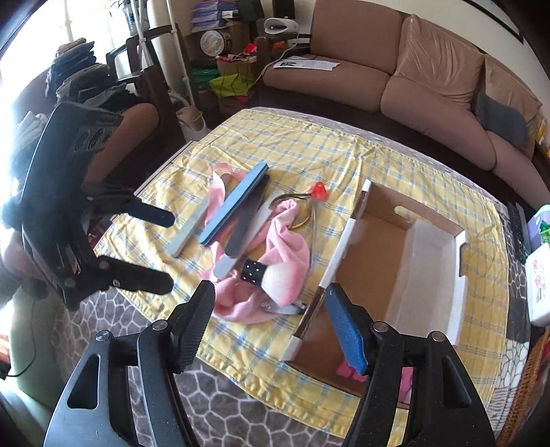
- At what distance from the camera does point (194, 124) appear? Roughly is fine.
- 104cm
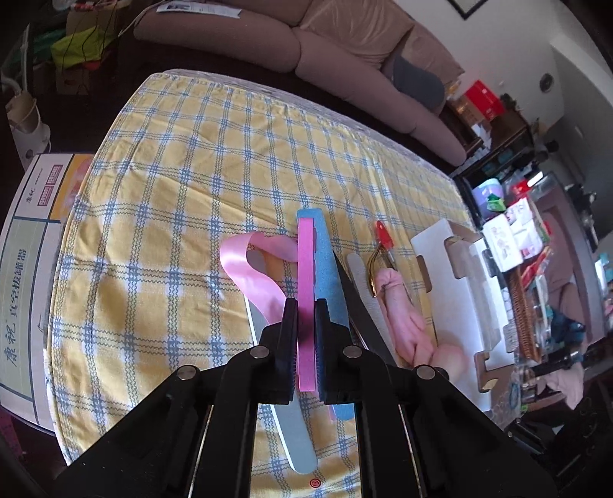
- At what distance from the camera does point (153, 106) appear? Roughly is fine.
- 19cm
